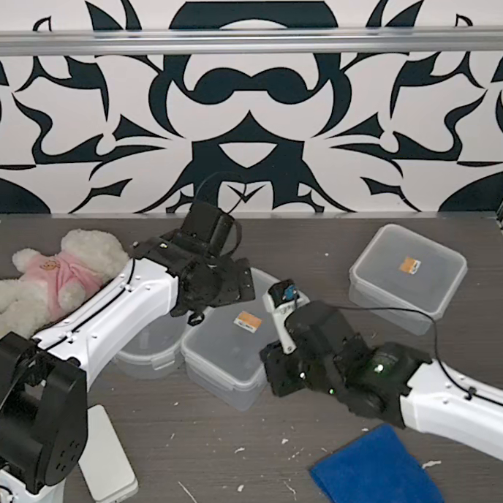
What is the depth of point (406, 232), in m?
1.106
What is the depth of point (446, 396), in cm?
54.0
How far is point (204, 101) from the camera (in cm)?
106.3
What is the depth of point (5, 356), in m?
0.506
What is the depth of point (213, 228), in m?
0.732
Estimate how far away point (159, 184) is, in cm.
120.1
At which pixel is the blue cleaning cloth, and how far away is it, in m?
(381, 488), 0.851 m
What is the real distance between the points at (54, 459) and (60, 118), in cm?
76.3
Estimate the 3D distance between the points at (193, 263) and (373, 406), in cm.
25.7
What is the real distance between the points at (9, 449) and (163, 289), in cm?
22.6
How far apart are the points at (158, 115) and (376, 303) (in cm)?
55.0
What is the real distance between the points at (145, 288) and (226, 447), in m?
0.406
